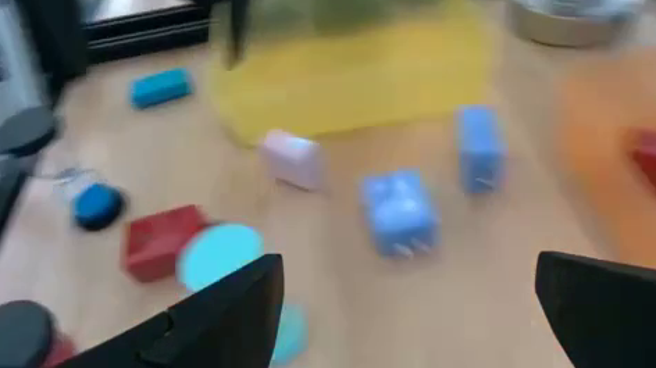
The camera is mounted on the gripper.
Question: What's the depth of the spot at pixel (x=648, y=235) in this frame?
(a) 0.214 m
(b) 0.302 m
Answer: b

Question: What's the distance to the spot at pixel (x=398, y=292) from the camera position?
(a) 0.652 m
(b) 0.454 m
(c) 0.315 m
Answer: c

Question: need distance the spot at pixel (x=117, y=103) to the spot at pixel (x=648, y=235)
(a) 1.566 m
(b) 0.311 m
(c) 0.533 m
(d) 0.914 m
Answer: c

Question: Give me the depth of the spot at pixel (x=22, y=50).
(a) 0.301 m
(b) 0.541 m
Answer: b

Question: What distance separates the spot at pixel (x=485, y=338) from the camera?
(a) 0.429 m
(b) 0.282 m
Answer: b

